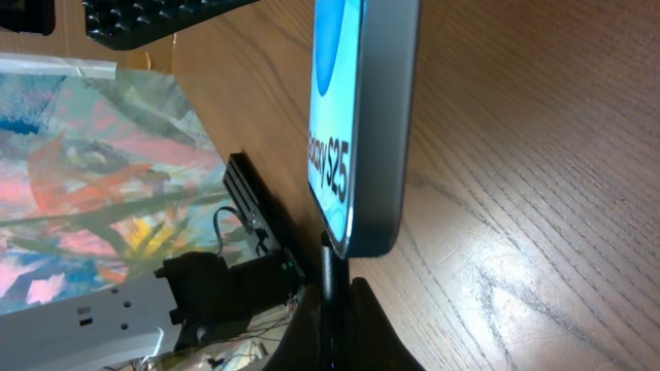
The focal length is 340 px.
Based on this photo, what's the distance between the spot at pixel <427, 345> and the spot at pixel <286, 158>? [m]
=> 0.267 m
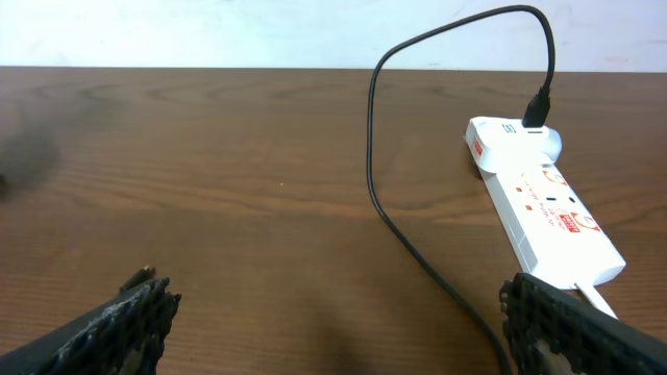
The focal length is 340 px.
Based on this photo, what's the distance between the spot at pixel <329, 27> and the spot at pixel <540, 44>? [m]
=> 0.330 m
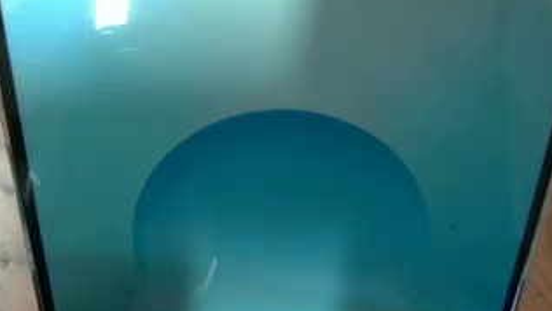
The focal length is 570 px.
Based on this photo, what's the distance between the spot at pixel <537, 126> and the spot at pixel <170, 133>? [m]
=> 0.046 m
